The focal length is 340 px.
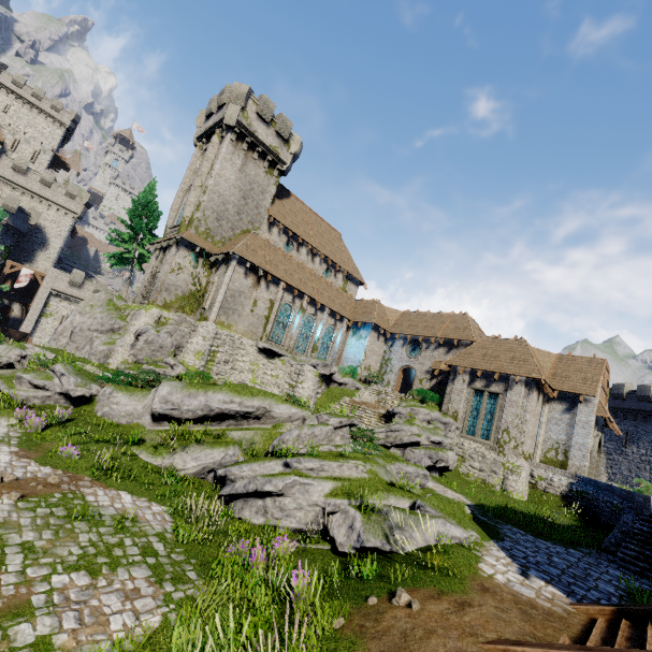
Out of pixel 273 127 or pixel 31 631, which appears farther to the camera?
pixel 273 127

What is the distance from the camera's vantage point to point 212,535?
9.21 m

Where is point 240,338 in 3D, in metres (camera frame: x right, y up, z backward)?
(-6.87, -1.04, -27.30)

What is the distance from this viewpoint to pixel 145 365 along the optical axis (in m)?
22.1

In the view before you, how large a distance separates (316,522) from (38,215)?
56.1m

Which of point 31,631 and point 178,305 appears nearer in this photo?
point 31,631

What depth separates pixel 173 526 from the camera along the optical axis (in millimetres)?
8995

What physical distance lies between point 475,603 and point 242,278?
24811 mm

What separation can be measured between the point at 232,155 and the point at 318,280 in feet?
44.2

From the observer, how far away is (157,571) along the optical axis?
7223mm

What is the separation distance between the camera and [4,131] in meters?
53.7

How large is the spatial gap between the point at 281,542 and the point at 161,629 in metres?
4.20

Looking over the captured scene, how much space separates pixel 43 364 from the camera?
1695cm

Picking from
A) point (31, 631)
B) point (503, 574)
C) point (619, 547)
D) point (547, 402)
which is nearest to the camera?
point (31, 631)

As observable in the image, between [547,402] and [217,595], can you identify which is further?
[547,402]

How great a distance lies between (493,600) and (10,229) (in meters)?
59.6

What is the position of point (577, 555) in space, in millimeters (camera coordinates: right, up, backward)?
(8467, -7758, -11608)

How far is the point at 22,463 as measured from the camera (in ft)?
33.5

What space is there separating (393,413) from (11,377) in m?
21.1

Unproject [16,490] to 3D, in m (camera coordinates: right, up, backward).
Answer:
(-7.96, -4.23, -8.69)

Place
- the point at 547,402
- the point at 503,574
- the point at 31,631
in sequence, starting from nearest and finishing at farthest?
the point at 31,631
the point at 503,574
the point at 547,402

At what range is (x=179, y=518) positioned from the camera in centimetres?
999

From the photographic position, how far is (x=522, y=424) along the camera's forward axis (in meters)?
23.2
